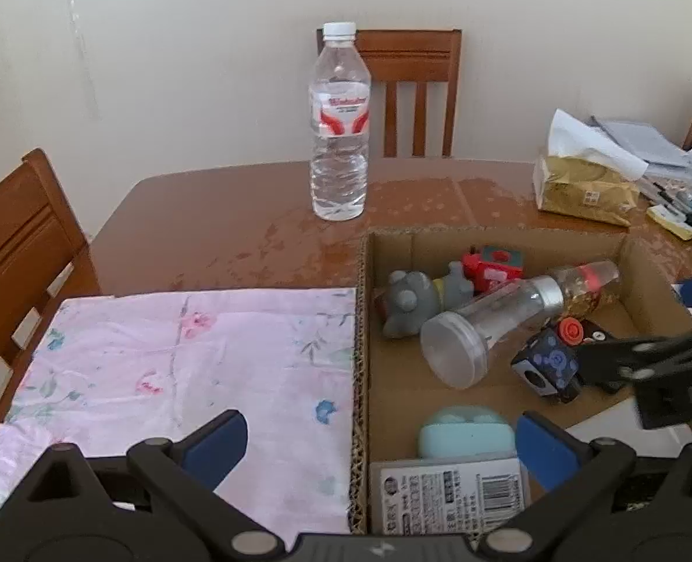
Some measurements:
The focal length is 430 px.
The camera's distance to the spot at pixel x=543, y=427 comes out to 11 cm.
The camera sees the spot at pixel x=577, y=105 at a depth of 114 cm.
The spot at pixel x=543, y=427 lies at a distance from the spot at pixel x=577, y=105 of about 136 cm.
